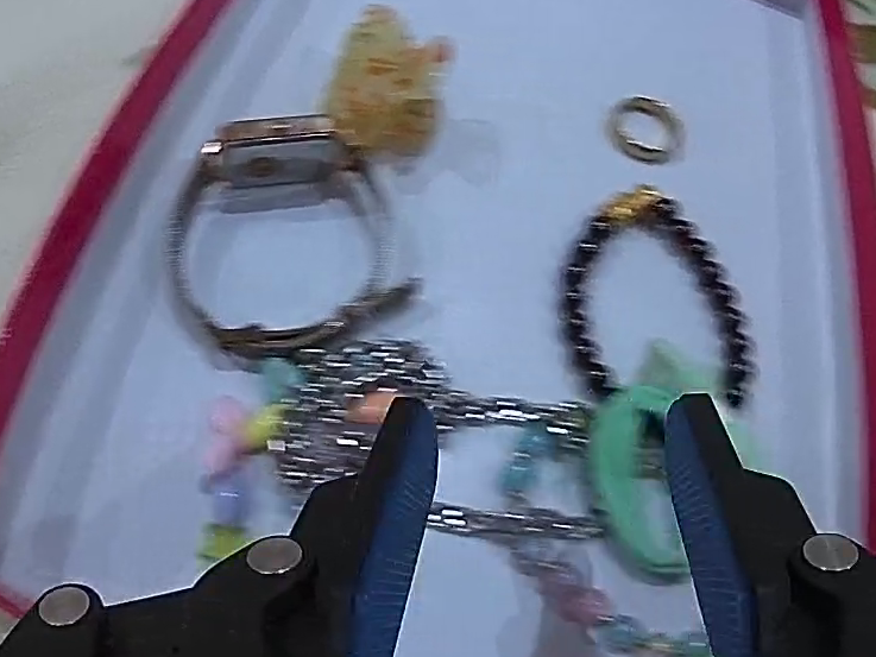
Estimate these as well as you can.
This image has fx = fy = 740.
Prompt: From what you can see, is the yellow clip narrow enough to fit between fingers opened to 80mm? Return a boolean.
Response: True

Prompt: The red tray at (851, 82): which way does the yellow clip have to move to get there, right or left?
Response: Right

Prompt: From what you can see on screen, is the watch up or down from the red tray at (851, 82)?
Response: Down

Prompt: Relative to the watch, is the red tray at (851, 82) on the left or the right in the image?
Response: Right

Prompt: In the image, is the watch up or down from the yellow clip?
Response: Down

